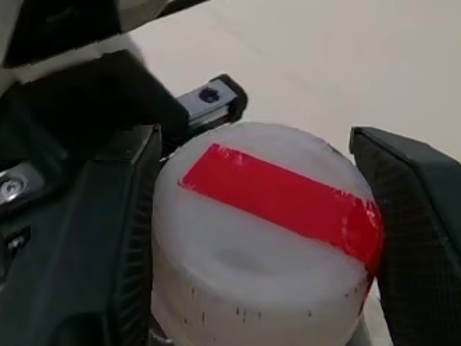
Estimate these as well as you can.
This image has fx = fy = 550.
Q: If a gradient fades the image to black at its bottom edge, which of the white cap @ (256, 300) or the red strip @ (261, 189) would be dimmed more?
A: the white cap
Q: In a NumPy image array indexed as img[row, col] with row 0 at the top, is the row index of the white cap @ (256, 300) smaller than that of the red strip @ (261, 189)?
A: no
